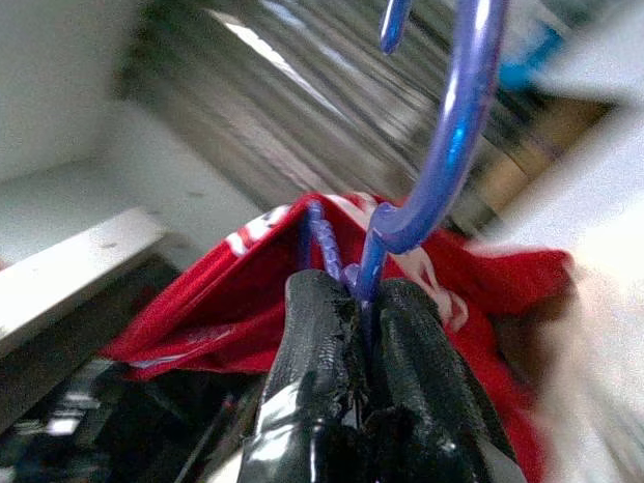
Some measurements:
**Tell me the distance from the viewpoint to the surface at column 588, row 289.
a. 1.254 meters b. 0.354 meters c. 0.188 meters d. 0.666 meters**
b

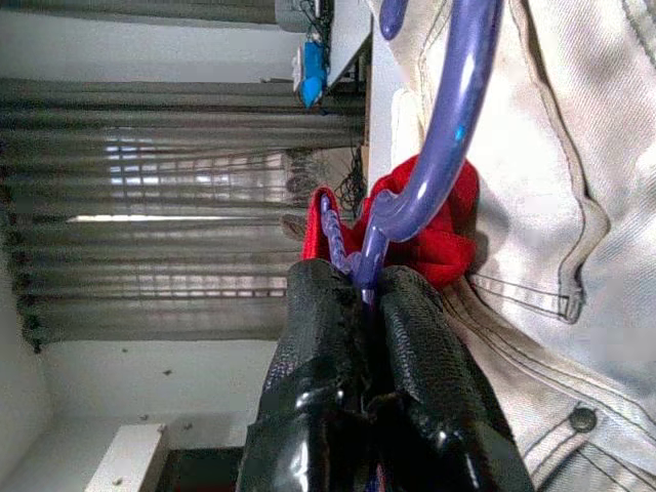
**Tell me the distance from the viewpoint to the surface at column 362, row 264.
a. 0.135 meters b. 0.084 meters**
b

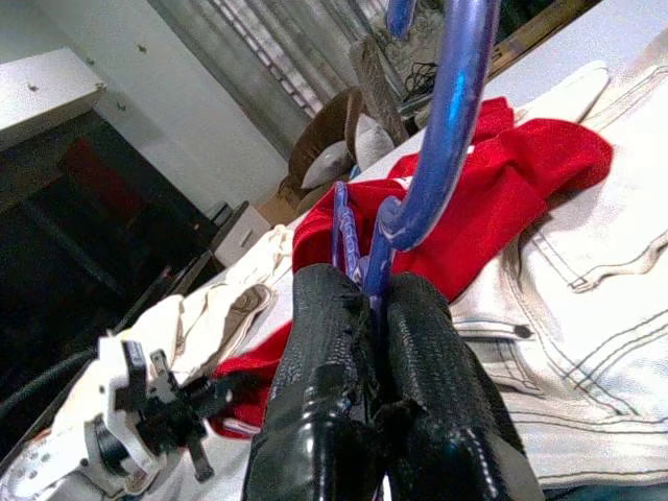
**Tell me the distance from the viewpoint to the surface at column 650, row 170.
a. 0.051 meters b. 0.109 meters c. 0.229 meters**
c

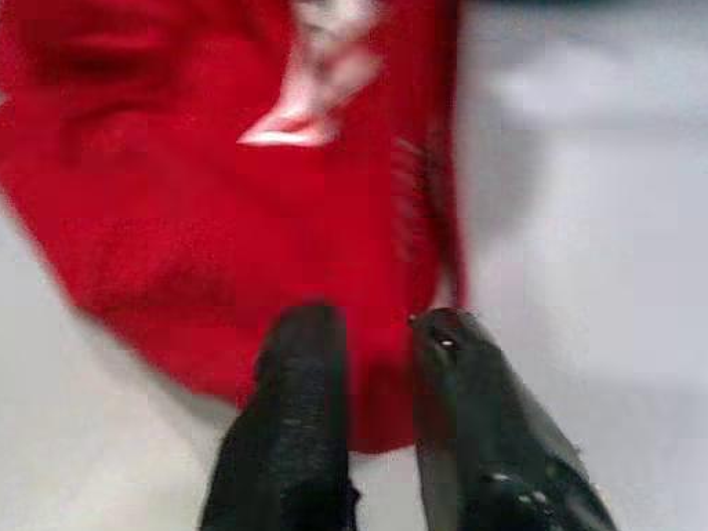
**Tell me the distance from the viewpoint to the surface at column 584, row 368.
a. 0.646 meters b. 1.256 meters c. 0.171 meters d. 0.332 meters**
c

